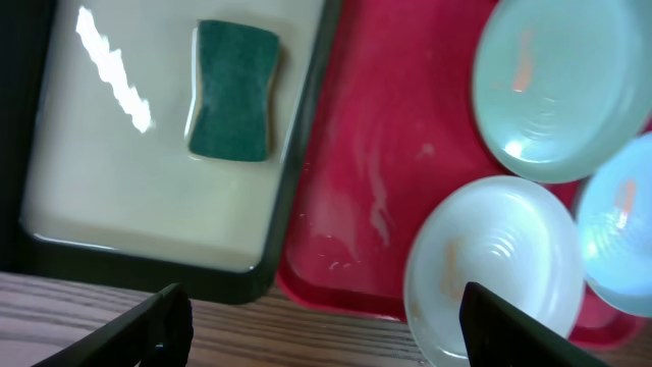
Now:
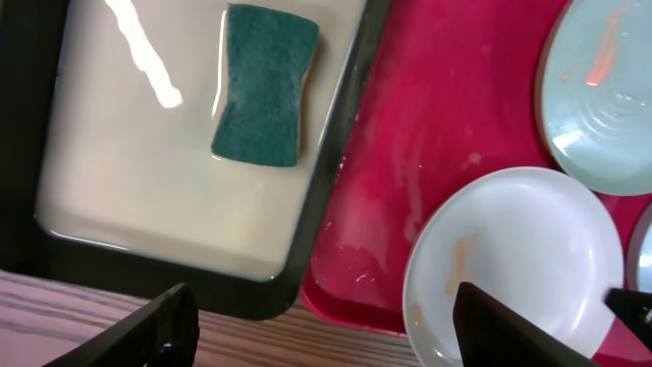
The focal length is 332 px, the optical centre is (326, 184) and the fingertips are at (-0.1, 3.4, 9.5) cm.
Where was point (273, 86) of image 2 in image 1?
[242, 90]
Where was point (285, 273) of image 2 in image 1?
[263, 263]
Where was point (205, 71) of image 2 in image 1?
[179, 82]
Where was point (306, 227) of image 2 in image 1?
[279, 218]
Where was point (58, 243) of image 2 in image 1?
[43, 245]
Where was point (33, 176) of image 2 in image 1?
[17, 182]
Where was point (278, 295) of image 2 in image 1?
[257, 282]
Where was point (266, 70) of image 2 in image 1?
[235, 77]
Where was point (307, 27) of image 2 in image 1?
[269, 37]
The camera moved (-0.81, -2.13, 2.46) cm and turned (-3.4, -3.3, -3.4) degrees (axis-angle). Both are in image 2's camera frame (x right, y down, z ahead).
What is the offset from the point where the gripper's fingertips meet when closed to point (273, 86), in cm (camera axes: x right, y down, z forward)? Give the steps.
In image 1: (242, 90)
Lens distortion: small
Corrected for the turn = (242, 90) rotated by (3.4, 3.3, 3.4) degrees = (267, 65)
Shift in y = 65 - 86 = -21 px
Pixels from centre = 65 - 184 = -119 px
Depth = (focal length · move down - pixels from centre · move ahead) / shift = (332 · (-2.13) - (-119) · 2.46) / (-21) = (-707.16 - (-292.74)) / (-21) = -414.42 / (-21) = 19.7 cm
Right of the camera = (x - centre x) · depth / focal length = (273 - 326) · 19.7 / 332 = -3.1 cm
Down from the camera = (y - centre y) · depth / focal length = (86 - 184) · 19.7 / 332 = -5.8 cm
Offset = (right, down, depth) - fingertips = (-3.1, -5.8, 19.7) - (-0.1, 3.4, 9.5) = (-3.0, -9.2, 10.2) cm
Between the fingers? no
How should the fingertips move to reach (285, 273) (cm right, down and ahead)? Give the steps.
In image 1: (263, 263)
Lens distortion: small
Corrected for the turn = (263, 263) rotated by (3.4, 3.3, 3.4) degrees = (279, 239)
Shift in y = 239 - 273 = -34 px
Pixels from centre = 239 - 184 = 55 px
Depth = (focal length · move down - pixels from centre · move ahead) / shift = (332 · (-2.13) - 55 · 2.46) / (-34) = (-707.16 - 135.3) / (-34) = -842.46 / (-34) = 24.8 cm
Right of the camera = (x - centre x) · depth / focal length = (285 - 326) · 24.8 / 332 = -3.1 cm
Down from the camera = (y - centre y) · depth / focal length = (273 - 184) · 24.8 / 332 = 6.6 cm
Offset = (right, down, depth) - fingertips = (-3.1, 6.6, 24.8) - (-0.1, 3.4, 9.5) = (-3.0, 3.2, 15.3) cm
Between the fingers? no
